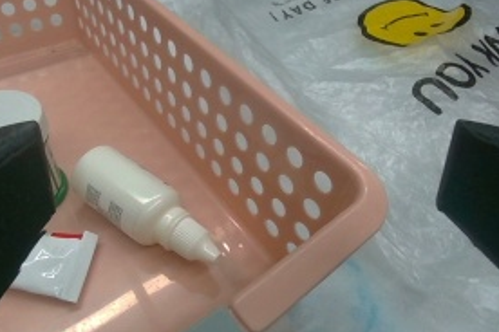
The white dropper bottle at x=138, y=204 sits 17.9 centimetres from the camera.
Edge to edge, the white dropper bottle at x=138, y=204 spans 3.0 centimetres.
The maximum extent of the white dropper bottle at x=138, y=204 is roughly 8.3 centimetres.
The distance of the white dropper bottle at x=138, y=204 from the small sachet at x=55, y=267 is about 4.7 centimetres.
